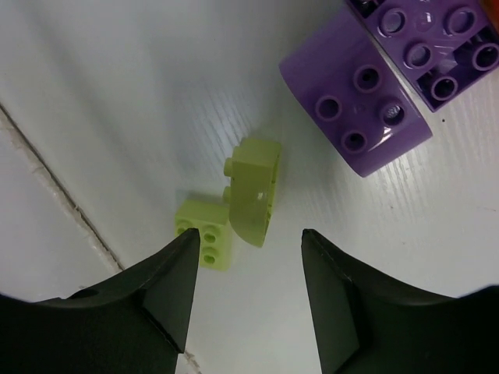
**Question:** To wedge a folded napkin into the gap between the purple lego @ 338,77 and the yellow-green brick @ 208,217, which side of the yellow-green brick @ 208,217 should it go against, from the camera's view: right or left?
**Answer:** right

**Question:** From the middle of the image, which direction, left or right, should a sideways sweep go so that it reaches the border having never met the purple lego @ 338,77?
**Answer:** left

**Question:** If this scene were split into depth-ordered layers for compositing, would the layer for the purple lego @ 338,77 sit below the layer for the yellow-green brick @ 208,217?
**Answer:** no

